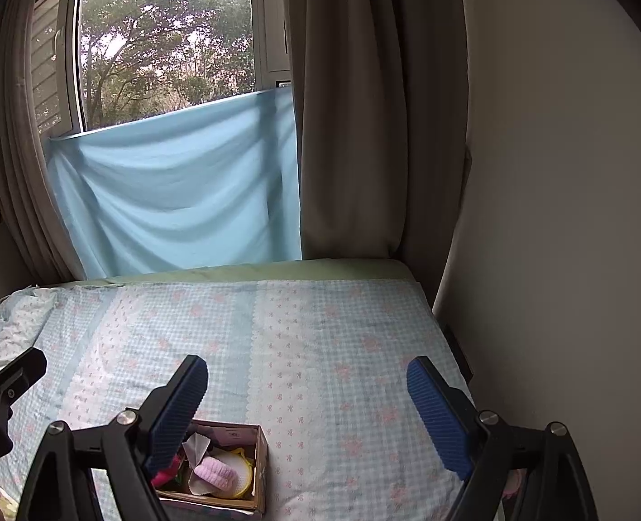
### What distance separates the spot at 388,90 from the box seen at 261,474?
Roughly 39.6 in

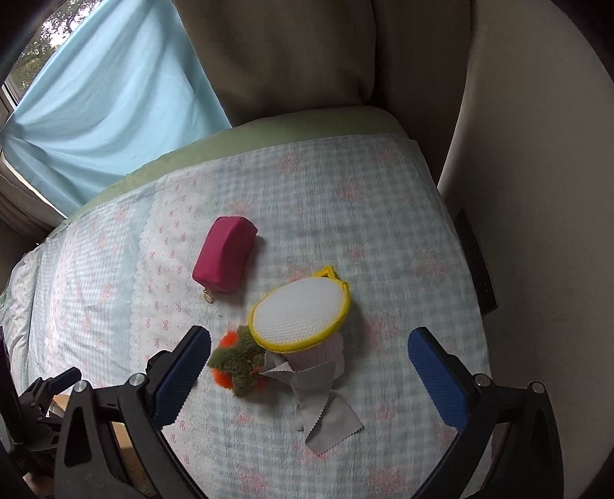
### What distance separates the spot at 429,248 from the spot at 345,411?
Roughly 8.9 in

